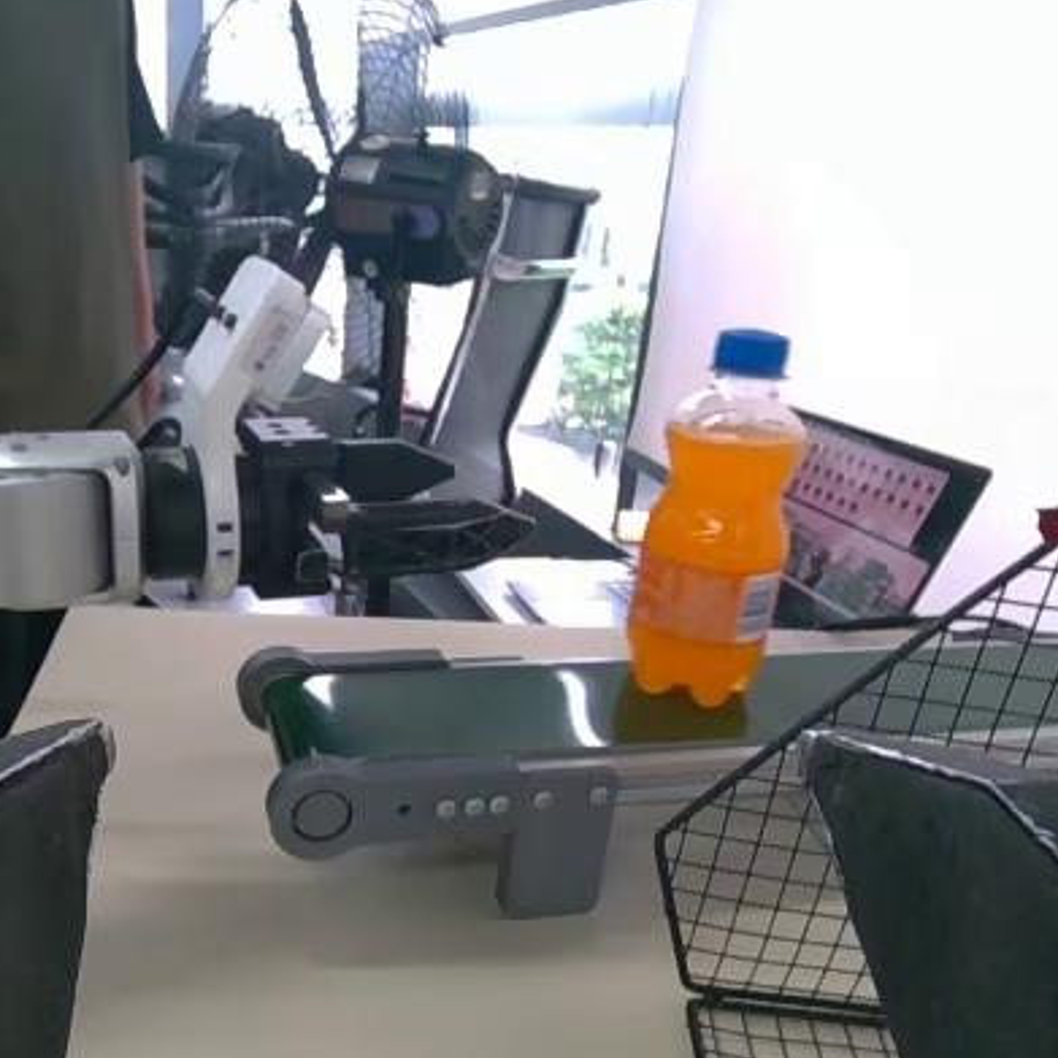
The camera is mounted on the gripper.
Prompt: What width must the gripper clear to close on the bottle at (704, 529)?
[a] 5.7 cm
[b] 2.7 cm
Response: [a] 5.7 cm

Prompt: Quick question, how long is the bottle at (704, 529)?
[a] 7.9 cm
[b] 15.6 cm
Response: [b] 15.6 cm

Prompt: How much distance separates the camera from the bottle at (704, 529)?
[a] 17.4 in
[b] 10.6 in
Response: [a] 17.4 in

